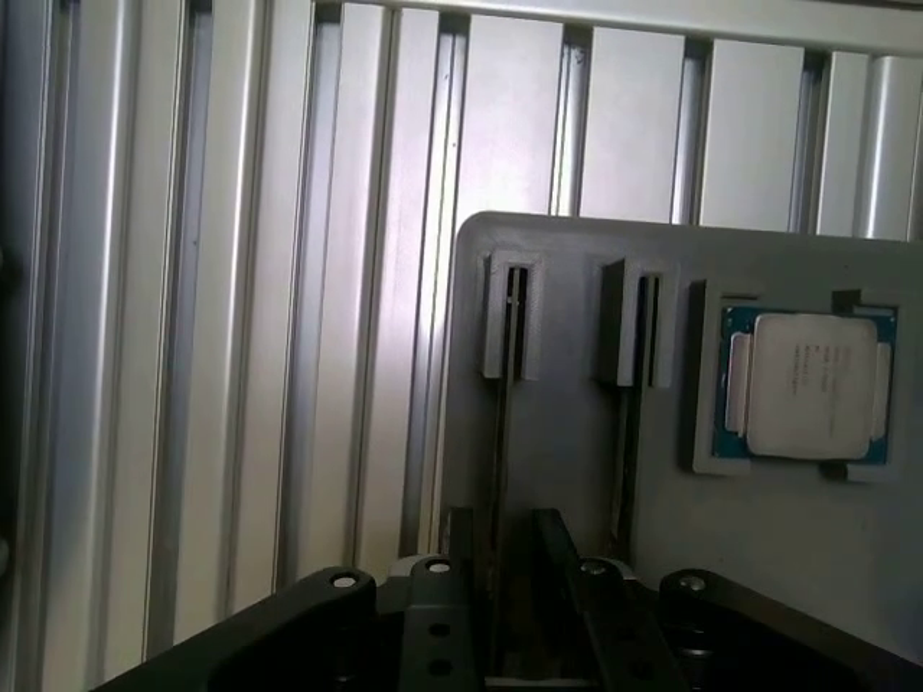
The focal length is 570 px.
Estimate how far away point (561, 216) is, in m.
0.176
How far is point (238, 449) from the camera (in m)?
0.181
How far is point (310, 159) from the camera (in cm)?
18.1
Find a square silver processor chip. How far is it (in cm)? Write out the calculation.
Location: (812, 361)
Opposite edges: (807, 459), (817, 315)
Size in pixels = √((817 - 807)² + (459 - 315)²) = 144 px
True size ≈ 4.2 cm
Depth = focal length × true size / size in pixels = 570 × 4.2 / 144 = 16.6 cm
